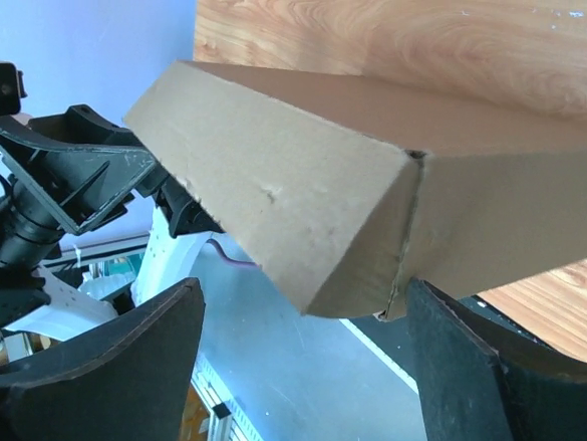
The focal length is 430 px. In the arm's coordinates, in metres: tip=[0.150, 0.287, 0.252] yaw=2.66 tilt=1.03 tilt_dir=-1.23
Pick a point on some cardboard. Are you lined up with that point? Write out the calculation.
Cardboard: pixel (376, 182)
Where the gripper would land if lowered straight down: (568, 207)
Error right in the image ≈ 0.024 m (measured parallel to the ground, though from here the point appears left of the landing spot)
Error up in the image ≈ 0.038 m
Image right, in the arm's axes = (cos(yaw), sin(yaw)) = (cos(2.66), sin(2.66)) = (-0.886, 0.463)
Image up, in the arm's axes = (-sin(yaw), cos(yaw)) = (-0.463, -0.886)
Move = error right * image right + error up * image up = 0.024 * (-0.886, 0.463) + 0.038 * (-0.463, -0.886) = (-0.039, -0.023) m
Target = tip + move = (0.150, 0.287) + (-0.039, -0.023) = (0.111, 0.264) m
Distance to move = sqrt((-0.039)^2 + (-0.023)^2) = 0.045 m
Lined up (within 0.02 m)? 0.045 >= 0.02, so no
